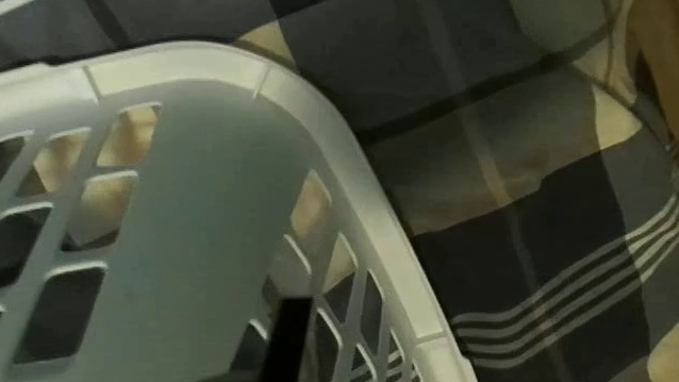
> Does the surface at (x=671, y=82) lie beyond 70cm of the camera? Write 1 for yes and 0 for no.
1
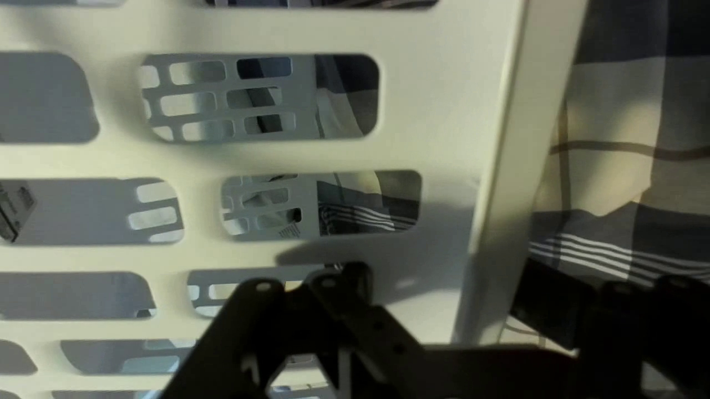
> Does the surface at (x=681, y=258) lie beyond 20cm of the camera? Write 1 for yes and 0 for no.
1
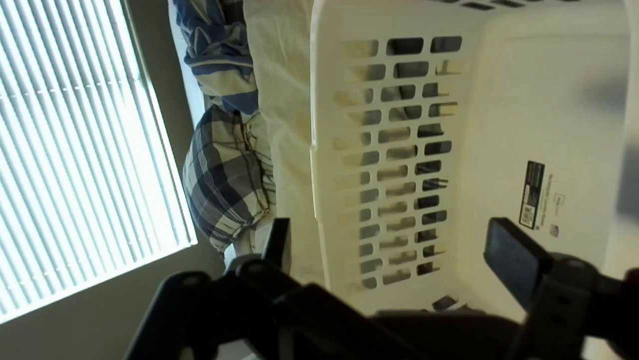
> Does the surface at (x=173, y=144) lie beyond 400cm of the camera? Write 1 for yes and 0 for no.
0
